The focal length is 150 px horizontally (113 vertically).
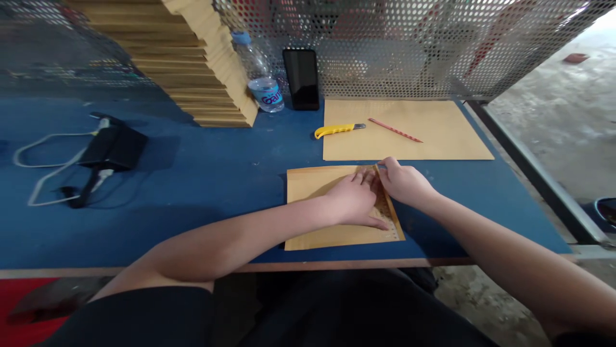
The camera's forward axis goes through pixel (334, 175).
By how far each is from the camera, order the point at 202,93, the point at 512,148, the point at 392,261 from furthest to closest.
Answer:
the point at 512,148, the point at 202,93, the point at 392,261

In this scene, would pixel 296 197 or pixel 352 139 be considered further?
pixel 352 139

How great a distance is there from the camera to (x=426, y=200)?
244 mm

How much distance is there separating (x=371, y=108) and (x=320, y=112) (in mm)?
164

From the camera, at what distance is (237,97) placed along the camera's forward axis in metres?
0.369

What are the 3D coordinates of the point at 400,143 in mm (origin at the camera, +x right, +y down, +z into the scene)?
(173, -112, 405)

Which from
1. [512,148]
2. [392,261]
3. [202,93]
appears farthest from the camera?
[512,148]

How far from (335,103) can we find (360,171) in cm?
34.1

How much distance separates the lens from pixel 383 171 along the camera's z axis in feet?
1.007

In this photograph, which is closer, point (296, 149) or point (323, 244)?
point (323, 244)

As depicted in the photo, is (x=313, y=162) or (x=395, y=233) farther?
(x=313, y=162)

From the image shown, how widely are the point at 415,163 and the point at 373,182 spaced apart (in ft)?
0.466

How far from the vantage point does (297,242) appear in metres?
0.268

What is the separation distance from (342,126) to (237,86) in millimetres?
276

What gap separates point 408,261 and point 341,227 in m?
0.135

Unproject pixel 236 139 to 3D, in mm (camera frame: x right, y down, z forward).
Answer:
(-264, -127, 412)

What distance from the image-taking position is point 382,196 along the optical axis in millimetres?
326

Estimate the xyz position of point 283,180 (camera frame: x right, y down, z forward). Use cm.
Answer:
(-11.3, 1.5, 34.1)

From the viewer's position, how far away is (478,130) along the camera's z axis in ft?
1.491

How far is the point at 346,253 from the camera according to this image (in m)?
0.272

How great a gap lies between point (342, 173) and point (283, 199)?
0.147 meters

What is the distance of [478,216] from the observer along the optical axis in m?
0.228

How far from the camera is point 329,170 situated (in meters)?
0.340
